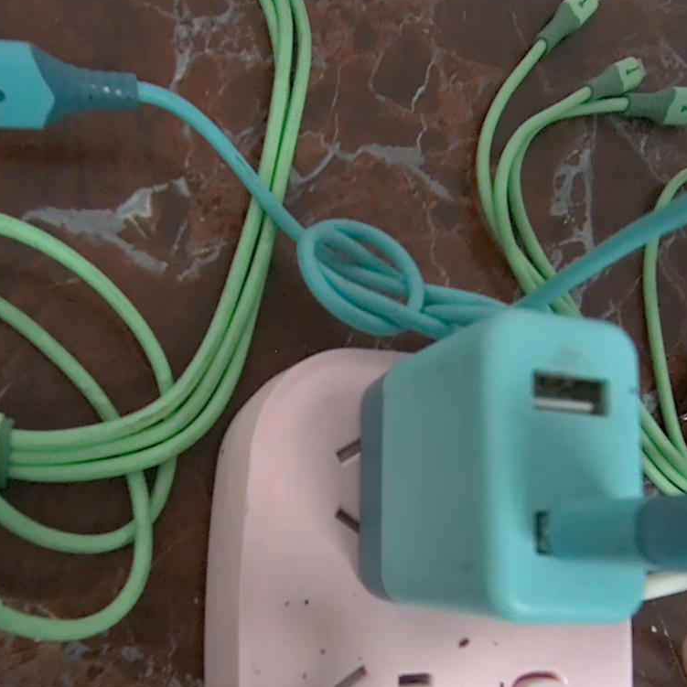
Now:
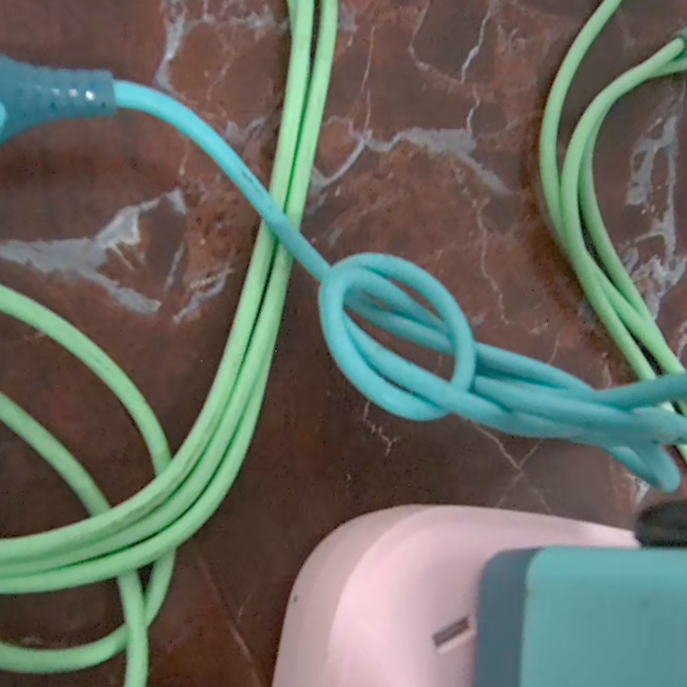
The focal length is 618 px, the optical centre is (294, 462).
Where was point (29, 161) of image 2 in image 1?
[66, 148]
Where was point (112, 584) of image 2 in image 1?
[123, 481]
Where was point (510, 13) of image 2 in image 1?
[450, 62]
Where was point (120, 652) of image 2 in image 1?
[128, 543]
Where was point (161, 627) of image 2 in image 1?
[163, 528]
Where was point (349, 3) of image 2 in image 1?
[321, 47]
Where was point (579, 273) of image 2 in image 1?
[512, 263]
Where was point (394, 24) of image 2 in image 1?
[356, 64]
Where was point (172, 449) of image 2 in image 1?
[175, 376]
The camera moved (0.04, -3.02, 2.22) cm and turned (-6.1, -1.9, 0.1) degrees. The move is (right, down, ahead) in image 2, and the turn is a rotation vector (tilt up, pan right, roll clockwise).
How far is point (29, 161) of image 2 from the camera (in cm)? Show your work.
In image 1: (66, 148)
Lens distortion: small, but non-square pixels can throw off triangulation
Depth by eye ≈ 11.2 cm
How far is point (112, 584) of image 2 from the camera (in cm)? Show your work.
In image 1: (123, 481)
Lens distortion: small, but non-square pixels can throw off triangulation
Depth by eye ≈ 11.4 cm
